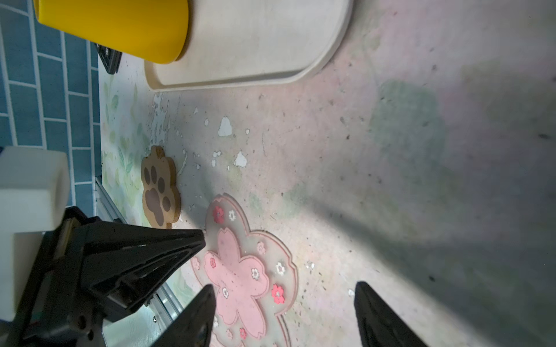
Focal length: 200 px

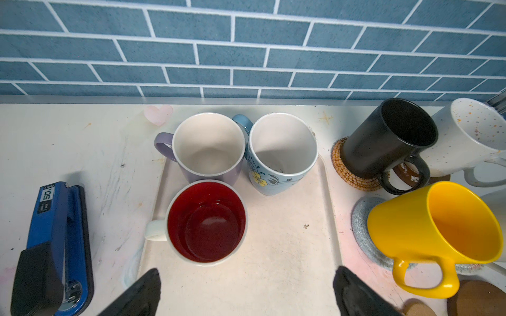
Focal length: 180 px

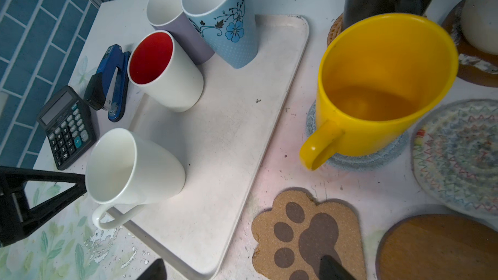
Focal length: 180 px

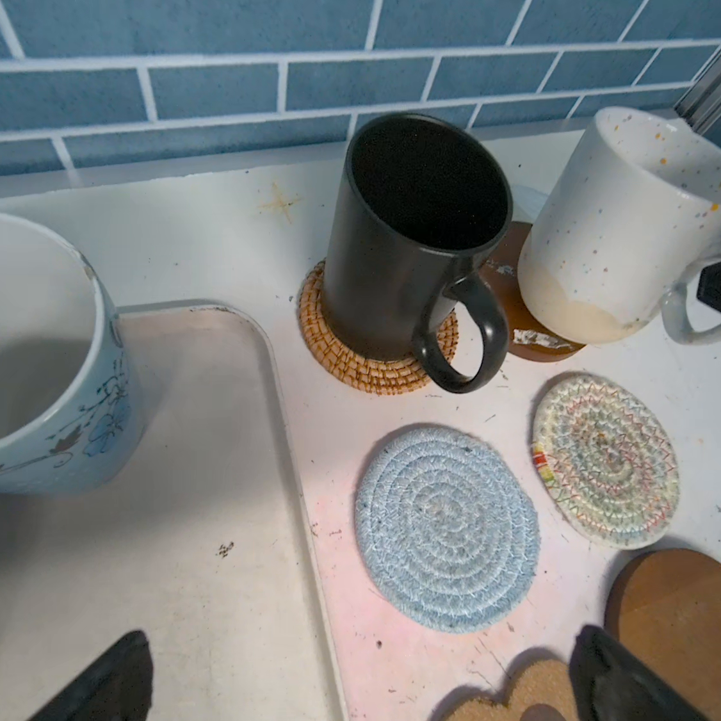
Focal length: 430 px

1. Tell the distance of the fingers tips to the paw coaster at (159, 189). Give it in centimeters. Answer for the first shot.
25.2
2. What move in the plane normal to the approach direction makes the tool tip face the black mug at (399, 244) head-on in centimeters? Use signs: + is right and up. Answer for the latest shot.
+1.9, +5.9
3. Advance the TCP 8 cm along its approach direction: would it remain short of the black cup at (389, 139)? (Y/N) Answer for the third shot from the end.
Y
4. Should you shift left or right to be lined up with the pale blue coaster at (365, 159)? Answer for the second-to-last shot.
right
